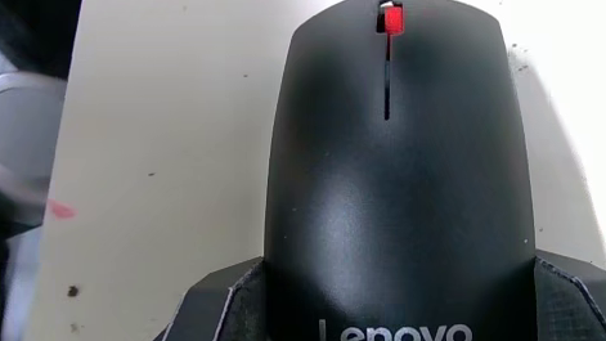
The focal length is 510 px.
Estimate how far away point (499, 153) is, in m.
0.096
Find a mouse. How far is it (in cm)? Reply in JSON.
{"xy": [399, 232], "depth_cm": 8.6}
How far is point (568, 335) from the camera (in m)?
0.076
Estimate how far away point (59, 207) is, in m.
0.141
